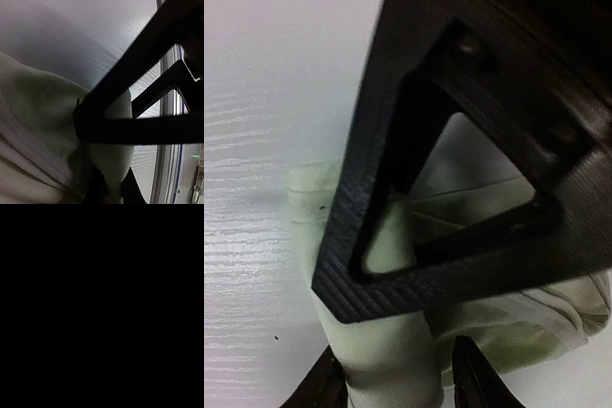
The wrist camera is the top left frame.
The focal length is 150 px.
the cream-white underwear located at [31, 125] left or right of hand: left
